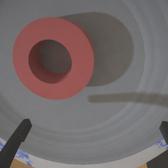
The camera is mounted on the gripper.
[request] How much is the distance from the point at (105, 120) to the plate at pixel (126, 36)? A rough figure will do.
[reply] 87 mm
[request] From the camera's point of view, which is nearer: the point at (107, 154) or the plate at pixel (126, 36)?
[reply] the plate at pixel (126, 36)
[request] What depth would a depth sensor at the camera report for the point at (74, 78)? A rough figure will do.
[reply] 83 mm
[request] I want to know how far the point at (105, 120) is from the camera. A rough figure will do.
[reply] 126 mm
